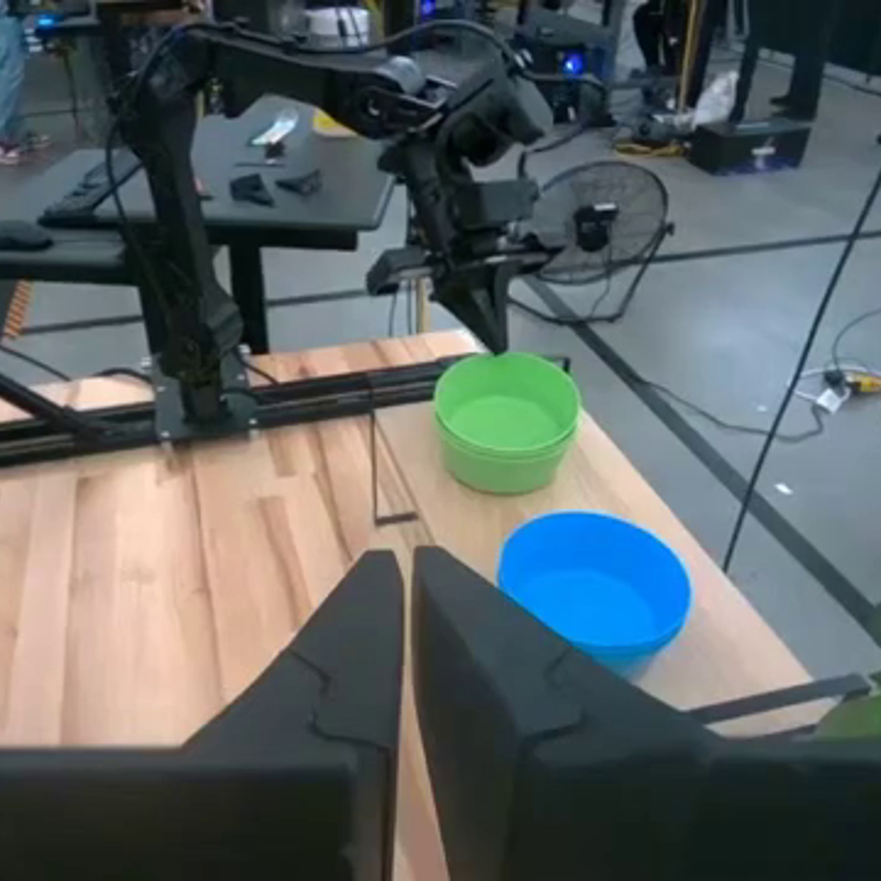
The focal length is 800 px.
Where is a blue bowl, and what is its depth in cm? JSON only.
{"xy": [595, 576], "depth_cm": 55.7}
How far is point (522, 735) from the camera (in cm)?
6.1
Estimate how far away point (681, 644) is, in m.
0.53
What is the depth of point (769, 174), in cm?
409.4
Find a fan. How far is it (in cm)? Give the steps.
Position in the image: (608, 197)
Endpoints: (596, 162), (606, 274)
Size in pixels = √((606 − 596)² + (274 − 162)²) = 112 px
Real size ≈ 40.4 cm
Depth = focal length × real size / size in pixels = 800 × 40.4 / 112 = 288.6 cm
